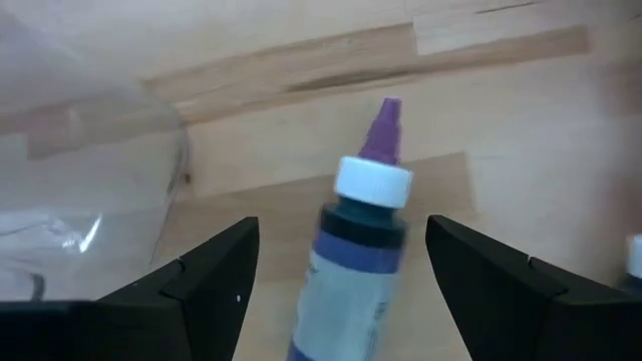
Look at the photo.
| gripper tip distance to the dark dropper bottle at <353, 255> | 0.3 in |
